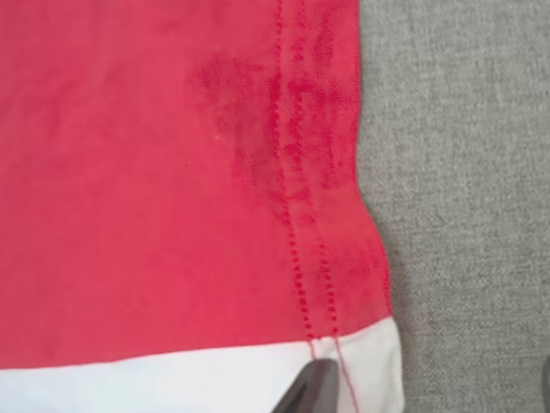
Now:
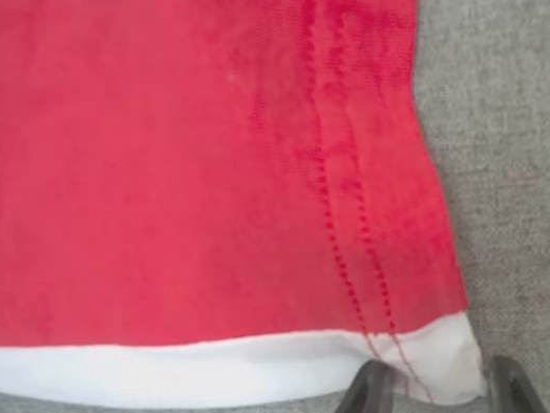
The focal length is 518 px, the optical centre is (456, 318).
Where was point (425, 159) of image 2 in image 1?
[354, 212]
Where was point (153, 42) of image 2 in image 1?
[145, 123]
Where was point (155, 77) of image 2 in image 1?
[145, 149]
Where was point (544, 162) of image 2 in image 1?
[447, 214]
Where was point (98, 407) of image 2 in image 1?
out of view
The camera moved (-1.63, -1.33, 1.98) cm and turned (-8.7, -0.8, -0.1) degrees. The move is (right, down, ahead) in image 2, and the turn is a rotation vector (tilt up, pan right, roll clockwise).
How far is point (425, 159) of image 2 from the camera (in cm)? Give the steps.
Same point in image 1: (354, 212)
Lens distortion: small
Without the rotation = (354, 212) rotated by (8.7, 0.8, 0.1) degrees = (357, 127)
Disparity in x = 357 - 425 = -68 px
Pixels from centre = 357 - 456 = -99 px
Depth = (focal length * move right - pixels from centre * move ahead) / disparity = (518 * (-1.63) - (-99) * 1.98) / (-68) = (-844.34 - (-196.02)) / (-68) = -648.32 / (-68) = 9.5 cm
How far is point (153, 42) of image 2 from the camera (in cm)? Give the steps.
Same point in image 1: (145, 123)
Lens distortion: too large to triangulate
Depth by eye ≈ 9.7 cm
